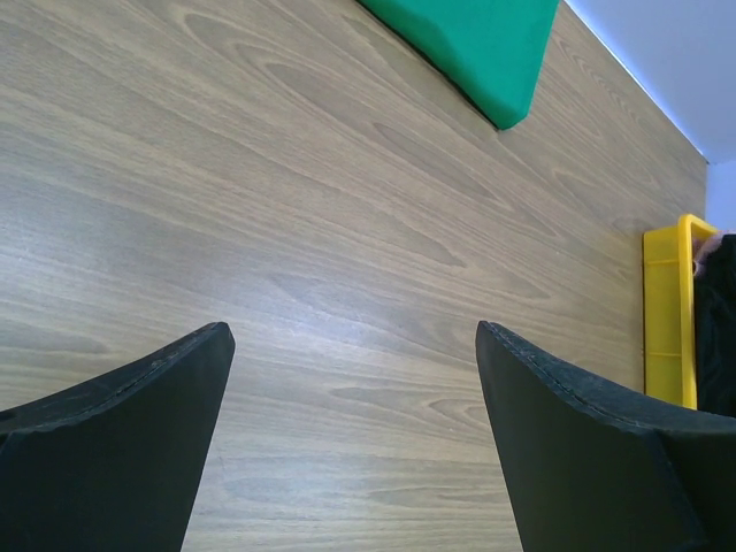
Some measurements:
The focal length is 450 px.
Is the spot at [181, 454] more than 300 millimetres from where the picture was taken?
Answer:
no
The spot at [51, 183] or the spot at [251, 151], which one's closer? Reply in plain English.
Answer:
It looks like the spot at [51, 183] is nearer.
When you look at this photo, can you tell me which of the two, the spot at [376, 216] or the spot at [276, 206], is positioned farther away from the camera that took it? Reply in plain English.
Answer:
The spot at [376, 216].
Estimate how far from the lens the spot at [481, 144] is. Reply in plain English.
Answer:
444 millimetres from the camera.
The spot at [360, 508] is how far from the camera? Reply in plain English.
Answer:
Close to 333 millimetres.
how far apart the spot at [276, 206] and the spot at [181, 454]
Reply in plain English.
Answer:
The distance is about 224 millimetres.
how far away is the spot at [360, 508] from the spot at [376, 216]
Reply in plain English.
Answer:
It's about 224 millimetres.
